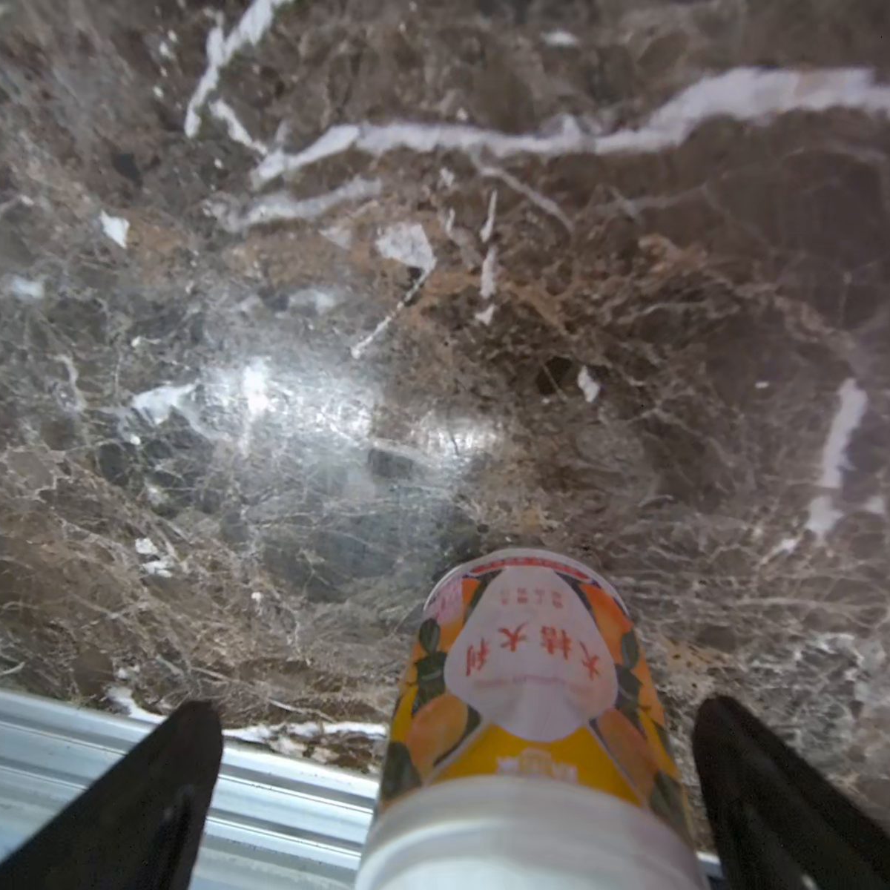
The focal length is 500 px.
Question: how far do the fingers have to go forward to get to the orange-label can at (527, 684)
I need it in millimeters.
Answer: 7 millimeters.

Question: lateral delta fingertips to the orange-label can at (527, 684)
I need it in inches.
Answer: Right: 0.6 inches.

